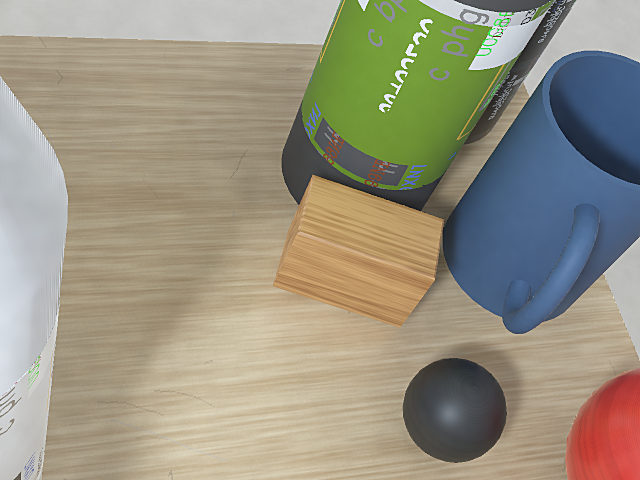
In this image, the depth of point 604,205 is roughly 38.0 centimetres.
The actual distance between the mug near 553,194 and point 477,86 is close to 5.5 centimetres.
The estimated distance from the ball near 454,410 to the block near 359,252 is 7.5 centimetres.
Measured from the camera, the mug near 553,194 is 38.9 centimetres away.
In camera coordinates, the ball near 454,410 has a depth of 37.7 centimetres.
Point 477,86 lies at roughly 37.7 centimetres from the camera.
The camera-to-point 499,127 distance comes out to 52.7 centimetres.
